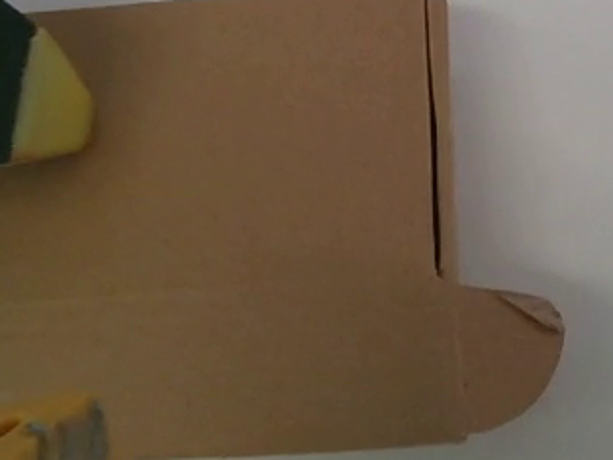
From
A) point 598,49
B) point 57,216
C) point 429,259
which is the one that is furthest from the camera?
point 598,49

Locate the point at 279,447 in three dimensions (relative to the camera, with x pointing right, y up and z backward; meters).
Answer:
(-0.005, -0.048, -0.179)

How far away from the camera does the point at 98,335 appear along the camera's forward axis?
198 millimetres

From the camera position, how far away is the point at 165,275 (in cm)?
20.8

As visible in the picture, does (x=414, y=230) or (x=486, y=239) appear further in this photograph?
(x=486, y=239)

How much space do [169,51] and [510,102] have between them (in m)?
0.113

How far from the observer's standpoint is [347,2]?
0.237m

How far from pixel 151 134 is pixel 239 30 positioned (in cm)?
4.3

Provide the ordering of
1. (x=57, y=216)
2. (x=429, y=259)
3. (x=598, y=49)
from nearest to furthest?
(x=429, y=259)
(x=57, y=216)
(x=598, y=49)

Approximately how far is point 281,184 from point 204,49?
0.056 m

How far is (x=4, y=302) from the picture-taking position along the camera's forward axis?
20.8cm

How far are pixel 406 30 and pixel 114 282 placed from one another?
11.0 cm

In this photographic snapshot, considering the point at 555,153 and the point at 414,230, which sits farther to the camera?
the point at 555,153

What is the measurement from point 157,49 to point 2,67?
0.180 feet

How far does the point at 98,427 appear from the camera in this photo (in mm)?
100

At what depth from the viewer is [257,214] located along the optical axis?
21.2 centimetres

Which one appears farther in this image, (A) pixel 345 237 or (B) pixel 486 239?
(B) pixel 486 239

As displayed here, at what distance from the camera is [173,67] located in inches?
9.43

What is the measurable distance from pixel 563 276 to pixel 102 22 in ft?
0.542

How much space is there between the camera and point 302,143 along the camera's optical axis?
219 millimetres

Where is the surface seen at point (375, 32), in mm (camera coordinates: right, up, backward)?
(21, 61, -231)

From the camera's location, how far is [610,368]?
21.0 cm

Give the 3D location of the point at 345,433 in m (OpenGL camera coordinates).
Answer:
(0.009, -0.045, -0.177)
